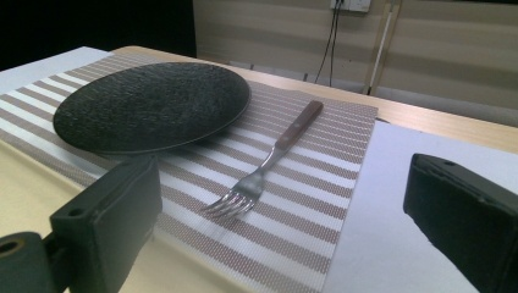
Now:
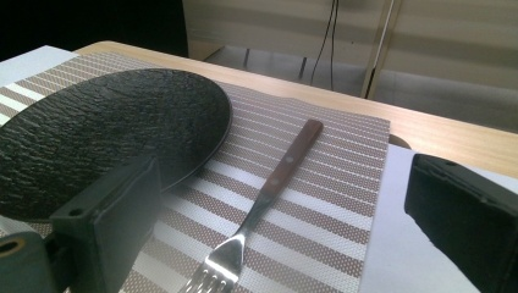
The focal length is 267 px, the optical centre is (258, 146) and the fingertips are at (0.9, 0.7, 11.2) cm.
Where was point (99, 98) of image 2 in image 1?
[139, 83]
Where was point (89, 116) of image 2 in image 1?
[132, 95]
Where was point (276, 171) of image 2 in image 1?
[286, 132]
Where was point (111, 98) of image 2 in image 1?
[149, 83]
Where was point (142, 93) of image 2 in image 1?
[174, 80]
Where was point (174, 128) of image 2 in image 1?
[203, 104]
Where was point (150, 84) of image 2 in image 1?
[180, 74]
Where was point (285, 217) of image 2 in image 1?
[293, 163]
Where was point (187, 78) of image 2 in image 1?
[211, 70]
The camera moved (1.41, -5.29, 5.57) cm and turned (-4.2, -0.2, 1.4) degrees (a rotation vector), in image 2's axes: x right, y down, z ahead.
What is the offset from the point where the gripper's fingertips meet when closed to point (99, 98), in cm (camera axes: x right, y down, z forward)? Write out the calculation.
In image 1: (139, 83)
Lens distortion: small
Corrected for the turn = (139, 83) rotated by (4.2, 0.2, -1.4) degrees = (136, 65)
Disparity in x = 136 − 99 = 37 px
Pixels from centre = 136 − 258 = -122 px
Depth = (focal length × move right − pixels from centre × move ahead) / disparity = (267 × 1.41 − (-122) × 5.57) / 37 = (376.47 − (-679.54)) / 37 = 1056.01 / 37 = 28.5 cm
Right of the camera ≈ -17.1 cm
Down from the camera ≈ -5.2 cm
From the fingertips = (right, down, depth) − fingertips = (-17.1, -5.2, 28.5) − (0.9, 0.7, 11.2) = (-18.0, -5.9, 17.3) cm
Would closing now pinch that exact spot? no
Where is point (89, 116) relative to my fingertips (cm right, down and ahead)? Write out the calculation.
In image 1: (132, 95)
Lens distortion: small
Corrected for the turn = (132, 95) rotated by (4.2, 0.2, -1.4) degrees = (130, 78)
Disparity in x = 130 − 89 = 41 px
Pixels from centre = 130 − 258 = -128 px
Depth = (focal length × move right − pixels from centre × move ahead) / disparity = (267 × 1.41 − (-128) × 5.57) / 41 = (376.47 − (-712.96)) / 41 = 1089.43 / 41 = 26.6 cm
Right of the camera ≈ -17.0 cm
Down from the camera ≈ -3.0 cm
From the fingertips = (right, down, depth) − fingertips = (-17.0, -3.0, 26.6) − (0.9, 0.7, 11.2) = (-17.9, -3.7, 15.4) cm
Would closing now pinch that exact spot? no
